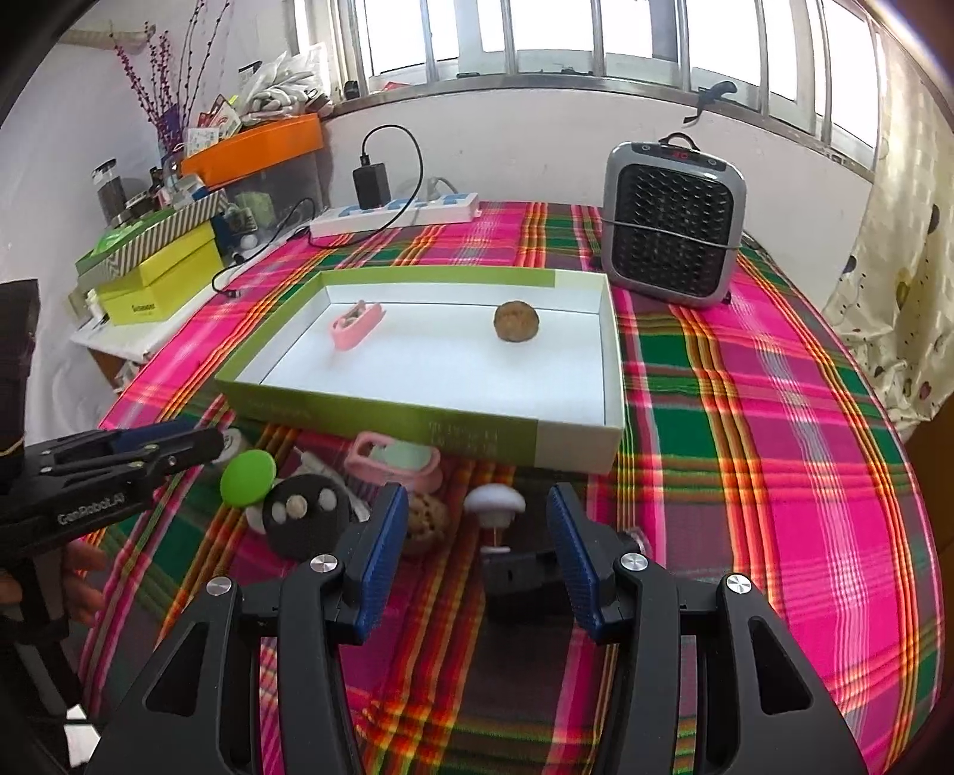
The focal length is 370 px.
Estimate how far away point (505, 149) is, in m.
0.50
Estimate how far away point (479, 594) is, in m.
0.14
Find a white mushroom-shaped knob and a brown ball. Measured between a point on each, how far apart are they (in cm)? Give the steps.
White mushroom-shaped knob: at (494, 507), depth ≈ 14.3 cm
Brown ball: at (517, 320), depth ≈ 23.3 cm
Difference in the image plane ≈ 9.7 cm
Depth difference = 23.3 - 14.3 = 9.0 cm
Straight-line distance = sqrt(difference in the image plane^2 + depth difference^2) = sqrt(9.7^2 + 9.0^2) = 13.2 cm
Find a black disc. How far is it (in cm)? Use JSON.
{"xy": [307, 515], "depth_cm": 14.7}
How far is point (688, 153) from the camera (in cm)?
19.4
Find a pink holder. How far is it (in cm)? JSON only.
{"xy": [396, 462], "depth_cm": 16.0}
